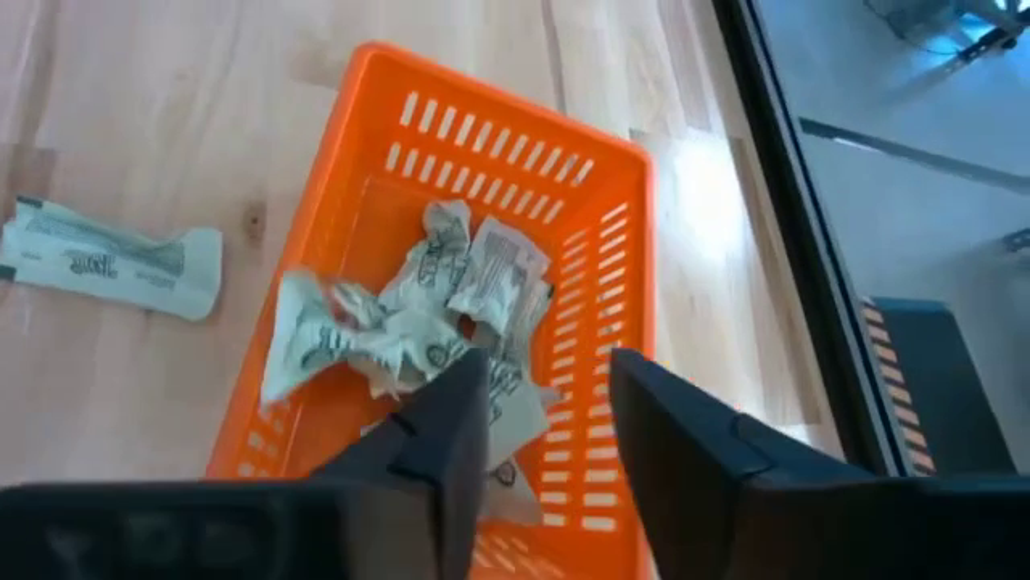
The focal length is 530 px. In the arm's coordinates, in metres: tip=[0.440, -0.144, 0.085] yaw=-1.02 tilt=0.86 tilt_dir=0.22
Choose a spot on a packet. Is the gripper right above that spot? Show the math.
Packet: pixel (66, 252)
Spot straight below the gripper: (448, 441)
Gap right in the image ≈ -0.124 m
Gap up in the image ≈ 0.046 m
Image right, in the arm's axes = (cos(yaw), sin(yaw)) = (cos(-1.02), sin(-1.02)) = (0.523, -0.852)
Image up, in the arm's axes = (-sin(yaw), cos(yaw)) = (0.852, 0.523)
Move = gap right · image right + gap up · image up = -0.124 · (0.523, -0.852) + 0.046 · (0.852, 0.523) = (-0.026, 0.130) m
Target = tip + move = (0.440, -0.144) + (-0.026, 0.130) = (0.414, -0.014) m
Distance to move = √((-0.026)² + 0.130²) = 0.133 m
Lined up (within 0.02 m)? 0.133 ≥ 0.02, so no
